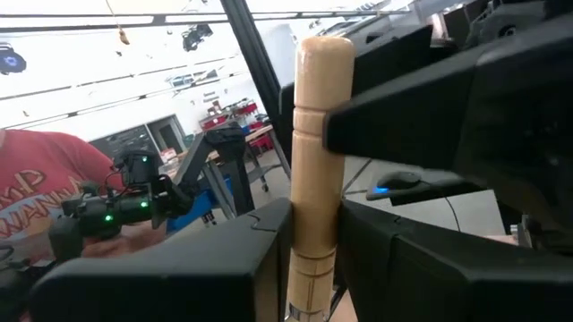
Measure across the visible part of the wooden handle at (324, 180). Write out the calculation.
Physical size ≈ 1.7 cm
Edges: (291, 177), (343, 182)
Size in the image = √((343 − 291)² + (182 − 177)²) = 52 px
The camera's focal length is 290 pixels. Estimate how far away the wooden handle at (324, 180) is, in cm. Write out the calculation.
Distance = focal length × physical size / size in the image = 290 × 1.7 / 52 = 9.5 cm
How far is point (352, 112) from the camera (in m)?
0.079
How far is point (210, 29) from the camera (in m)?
4.363
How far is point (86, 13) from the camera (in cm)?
350.6
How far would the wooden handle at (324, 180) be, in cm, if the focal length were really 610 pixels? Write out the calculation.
Distance = focal length × physical size / size in the image = 610 × 1.7 / 52 = 19.9 cm
